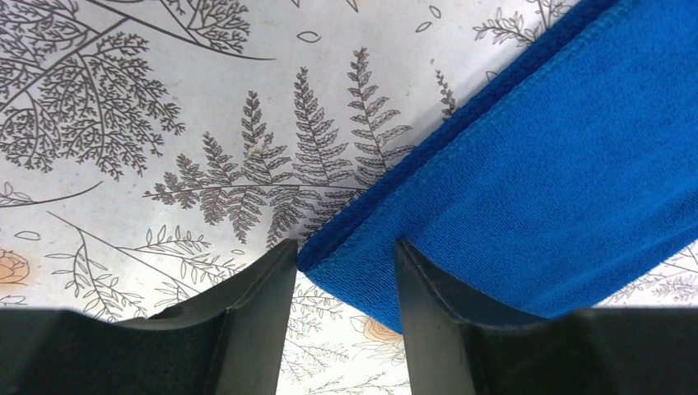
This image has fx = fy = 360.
**Depth comparison between the spot at pixel (546, 230) and the spot at pixel (48, 285): which is farther? Tell me briefly.**
My answer is the spot at pixel (546, 230).

**Could you estimate how far the spot at pixel (383, 132) is from the camera in cm? Tell me briefly.**
About 13 cm from the camera.

**What is the distance between the camera and the spot at pixel (629, 81) in cm? Tell me briefly.**
Maybe 13 cm.

**How far off is the spot at pixel (546, 230) from the spot at pixel (460, 189) in cm? Tell me briefly.**
Estimated: 5 cm.

**Is the spot at pixel (452, 204) in excess of 34 cm from the lens?**
No.

**Say the depth of the spot at pixel (460, 189). Measure in cm. Tell me briefly.**
The camera is 14 cm from the spot at pixel (460, 189).

